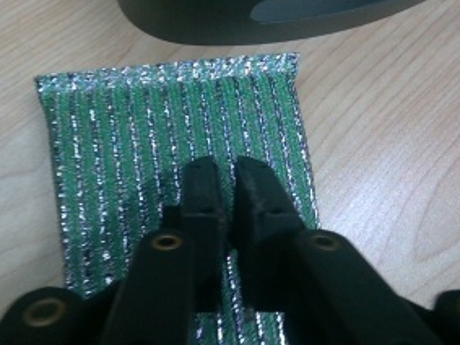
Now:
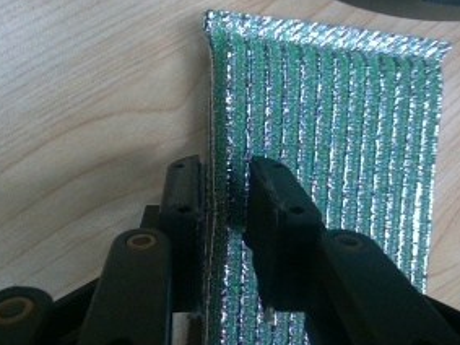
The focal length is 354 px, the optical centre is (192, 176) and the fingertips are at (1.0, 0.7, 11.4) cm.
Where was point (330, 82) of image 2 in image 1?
[181, 113]
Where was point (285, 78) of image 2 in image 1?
[133, 121]
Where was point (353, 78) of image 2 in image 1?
[204, 106]
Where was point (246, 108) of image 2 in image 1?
[95, 155]
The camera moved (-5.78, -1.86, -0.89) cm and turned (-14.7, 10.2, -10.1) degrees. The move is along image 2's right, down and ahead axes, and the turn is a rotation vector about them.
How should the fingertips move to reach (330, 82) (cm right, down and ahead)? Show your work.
Match in image 1: (181, 113)
Lens distortion: small
With the camera's turn undone = (181, 113) rotated by (14.7, -10.2, 10.1) degrees = (134, 3)
Parallax in x = 134 - 330 = -196 px
Pixels from centre = 134 - 192 = -58 px
Depth = (focal length × move right - pixels from centre × move ahead) / parallax = (354 × (-5.78) - (-58) × (-0.89)) / (-196) = (-2046.12 - 51.62) / (-196) = -2097.74 / (-196) = 10.7 cm
Right of the camera = (x - centre x) × depth / focal length = (330 - 192) × 10.7 / 354 = 4.2 cm
Down from the camera = (y - centre y) × depth / focal length = (82 - 176) × 10.7 / 354 = -2.8 cm
From the fingertips = (right, down, depth) - fingertips = (4.2, -2.8, 10.7) - (1.0, 0.7, 11.4) = (3.2, -3.5, -0.7) cm
Would the fingertips close on that exact spot? no
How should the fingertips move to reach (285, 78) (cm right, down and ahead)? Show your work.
Match in image 1: (133, 121)
Lens distortion: small
With the camera's turn undone = (133, 121) rotated by (14.7, -10.2, 10.1) degrees = (78, 0)
Parallax in x = 78 - 285 = -207 px
Pixels from centre = 78 - 192 = -114 px
Depth = (focal length × move right - pixels from centre × move ahead) / parallax = (354 × (-5.78) - (-114) × (-0.89)) / (-207) = (-2046.12 - 101.46) / (-207) = -2147.58 / (-207) = 10.4 cm
Right of the camera = (x - centre x) × depth / focal length = (285 - 192) × 10.4 / 354 = 2.7 cm
Down from the camera = (y - centre y) × depth / focal length = (78 - 176) × 10.4 / 354 = -2.9 cm
From the fingertips = (right, down, depth) - fingertips = (2.7, -2.9, 10.4) - (1.0, 0.7, 11.4) = (1.7, -3.6, -1.0) cm
Would the fingertips close on that exact spot? no
